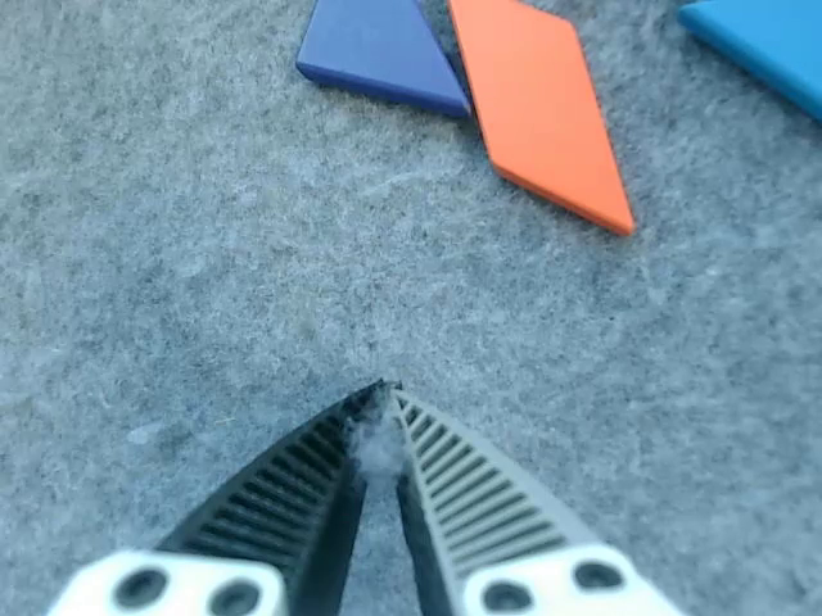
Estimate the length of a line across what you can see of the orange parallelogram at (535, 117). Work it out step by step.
Real size ~ 2.5 cm
Endpoints: (483, 133), (596, 100)
Apparent size = sqrt((596 - 483)**2 + (133 - 100)**2) = 118 px
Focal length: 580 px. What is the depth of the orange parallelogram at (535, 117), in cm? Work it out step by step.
Distance from the camera = focal length * real size / apparent size = 580 * 2.5 / 118 = 12.3 cm
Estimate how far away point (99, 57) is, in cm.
17.5
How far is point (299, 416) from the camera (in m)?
0.148
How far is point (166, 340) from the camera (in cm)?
16.0
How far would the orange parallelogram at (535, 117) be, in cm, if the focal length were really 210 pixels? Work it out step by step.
Distance from the camera = focal length * real size / apparent size = 210 * 2.5 / 118 = 4.4 cm
